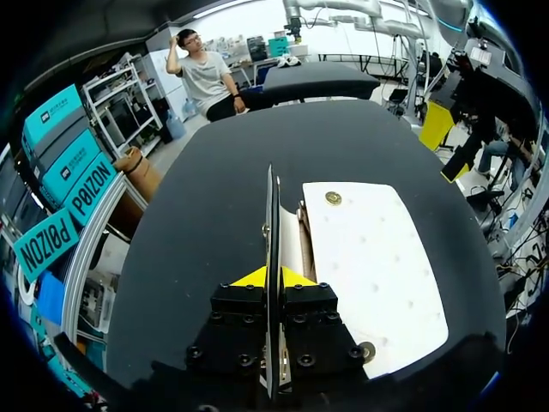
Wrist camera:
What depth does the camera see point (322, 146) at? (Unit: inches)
approx. 14.5 inches

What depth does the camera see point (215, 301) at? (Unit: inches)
approx. 2.9 inches

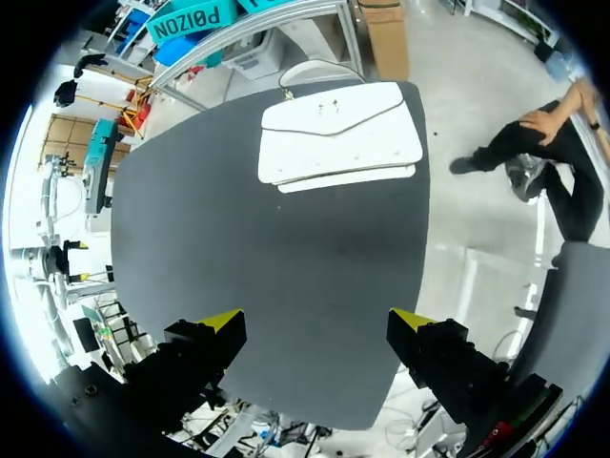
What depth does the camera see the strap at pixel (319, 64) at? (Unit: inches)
approx. 10.3 inches

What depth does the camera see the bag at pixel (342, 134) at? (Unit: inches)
approx. 8.3 inches

